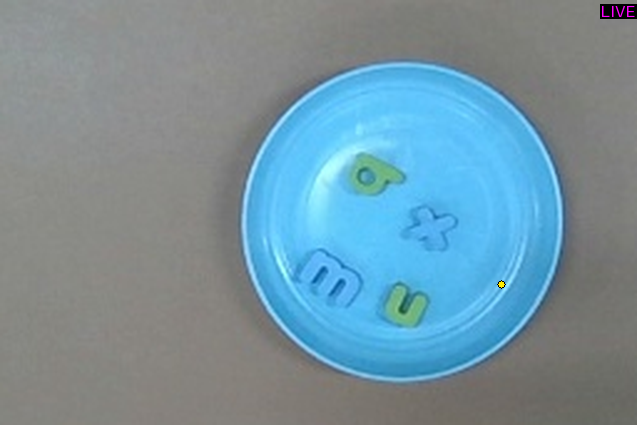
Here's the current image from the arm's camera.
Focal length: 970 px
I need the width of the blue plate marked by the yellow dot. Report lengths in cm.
20.0 centimeters.
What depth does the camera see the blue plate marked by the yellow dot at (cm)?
62.0 centimeters.
